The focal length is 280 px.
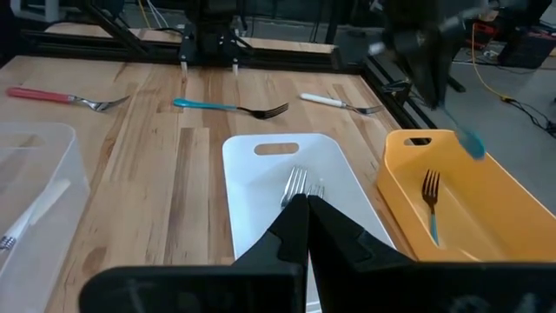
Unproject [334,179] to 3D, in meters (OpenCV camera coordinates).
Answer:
(0.063, 0.027, 0.349)

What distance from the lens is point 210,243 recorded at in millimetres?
312

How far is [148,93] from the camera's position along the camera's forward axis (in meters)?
0.51

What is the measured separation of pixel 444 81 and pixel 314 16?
3.65m

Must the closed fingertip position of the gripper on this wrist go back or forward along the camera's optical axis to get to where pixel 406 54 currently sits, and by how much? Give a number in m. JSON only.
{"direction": "forward", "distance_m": 0.168}

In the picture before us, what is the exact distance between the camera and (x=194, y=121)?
1.539ft

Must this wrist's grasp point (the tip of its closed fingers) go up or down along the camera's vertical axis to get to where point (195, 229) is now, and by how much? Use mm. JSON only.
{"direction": "down", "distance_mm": 64}

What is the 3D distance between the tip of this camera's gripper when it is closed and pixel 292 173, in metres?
0.26

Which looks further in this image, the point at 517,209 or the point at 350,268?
the point at 517,209

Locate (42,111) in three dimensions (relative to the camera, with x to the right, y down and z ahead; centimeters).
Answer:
(-37.0, -7.0, 42.8)

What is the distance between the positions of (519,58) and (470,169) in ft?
14.28

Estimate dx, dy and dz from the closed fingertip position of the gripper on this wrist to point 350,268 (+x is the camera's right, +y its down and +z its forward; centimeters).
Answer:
(0.3, 0.4, -5.2)

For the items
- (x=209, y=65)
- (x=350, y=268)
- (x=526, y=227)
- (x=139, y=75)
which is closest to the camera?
(x=350, y=268)

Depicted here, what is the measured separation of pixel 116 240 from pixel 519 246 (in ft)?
1.52

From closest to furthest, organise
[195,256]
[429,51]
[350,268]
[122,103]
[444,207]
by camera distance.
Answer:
1. [350,268]
2. [429,51]
3. [195,256]
4. [444,207]
5. [122,103]

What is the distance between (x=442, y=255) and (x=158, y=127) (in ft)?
1.38

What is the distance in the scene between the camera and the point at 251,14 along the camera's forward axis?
3510 mm

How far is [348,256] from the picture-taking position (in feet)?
0.20

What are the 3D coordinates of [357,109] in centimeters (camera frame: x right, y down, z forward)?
(15.1, -9.9, 57.5)

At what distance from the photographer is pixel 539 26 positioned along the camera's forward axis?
367.8cm

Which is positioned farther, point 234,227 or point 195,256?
point 234,227

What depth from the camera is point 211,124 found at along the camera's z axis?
46.8 centimetres

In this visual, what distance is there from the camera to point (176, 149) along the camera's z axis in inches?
16.24

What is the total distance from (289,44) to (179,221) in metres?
0.59

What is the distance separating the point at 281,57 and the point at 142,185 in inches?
17.85

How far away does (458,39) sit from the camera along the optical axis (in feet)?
0.85

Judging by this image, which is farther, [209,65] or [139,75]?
[209,65]
